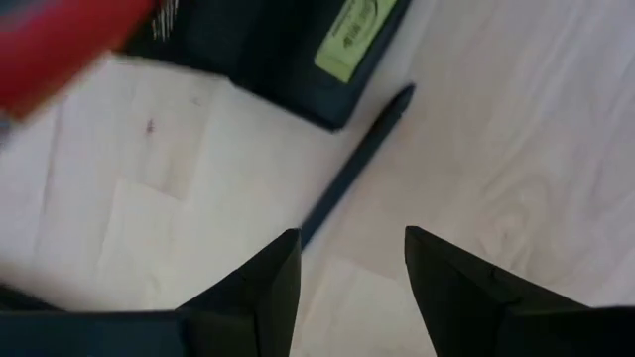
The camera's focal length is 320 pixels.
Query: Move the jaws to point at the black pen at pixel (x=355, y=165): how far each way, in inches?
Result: Shift 0.3 inches to the right and 0.2 inches up.
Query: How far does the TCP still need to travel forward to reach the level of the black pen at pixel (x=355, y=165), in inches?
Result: Looks like 2.7 inches.
